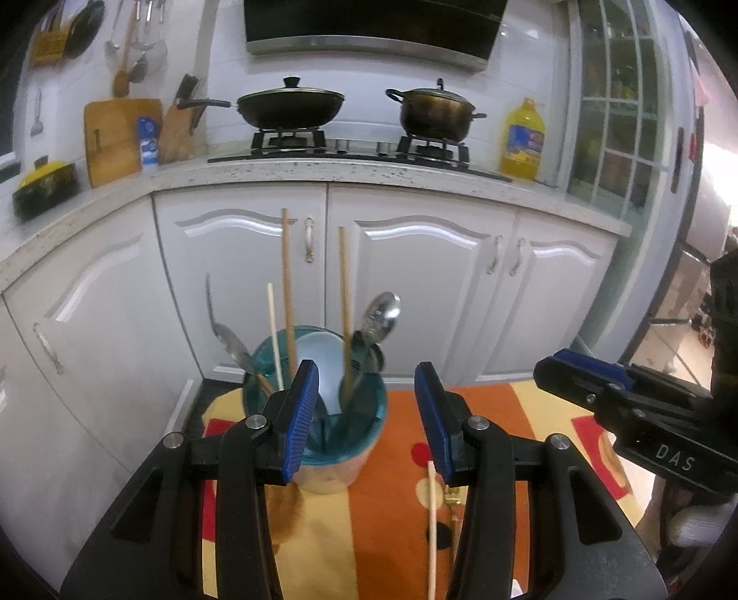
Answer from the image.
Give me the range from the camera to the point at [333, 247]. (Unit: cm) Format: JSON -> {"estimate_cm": 63.7}
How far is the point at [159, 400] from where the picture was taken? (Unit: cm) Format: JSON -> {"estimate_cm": 60.1}
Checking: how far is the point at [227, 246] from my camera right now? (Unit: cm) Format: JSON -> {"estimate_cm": 61.7}
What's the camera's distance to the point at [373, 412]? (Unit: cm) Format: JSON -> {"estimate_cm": 22.7}
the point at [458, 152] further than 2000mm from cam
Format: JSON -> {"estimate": false}
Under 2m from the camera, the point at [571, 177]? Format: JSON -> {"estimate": true}
